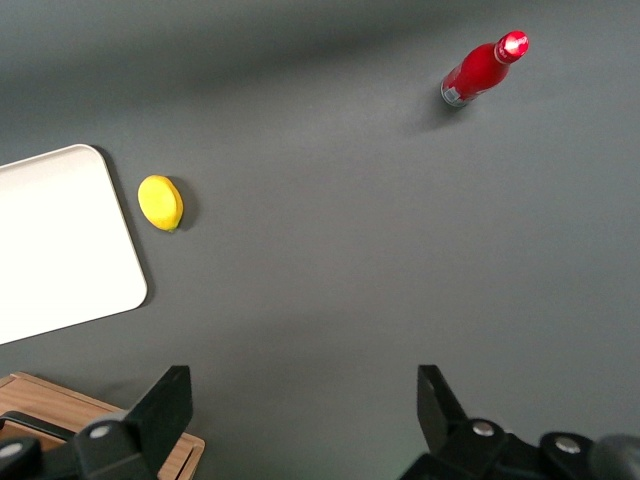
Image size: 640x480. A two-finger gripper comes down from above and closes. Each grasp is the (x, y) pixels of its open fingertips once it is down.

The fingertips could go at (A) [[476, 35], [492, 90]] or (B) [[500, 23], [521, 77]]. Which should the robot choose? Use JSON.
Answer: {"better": "B", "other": "slips"}

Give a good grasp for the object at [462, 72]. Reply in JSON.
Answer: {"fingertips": [[485, 39], [510, 76]]}

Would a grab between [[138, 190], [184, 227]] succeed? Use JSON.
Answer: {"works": true}

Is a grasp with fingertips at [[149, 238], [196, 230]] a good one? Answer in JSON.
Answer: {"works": false, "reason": "slips"}

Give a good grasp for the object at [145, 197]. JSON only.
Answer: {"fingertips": [[165, 173], [170, 231]]}

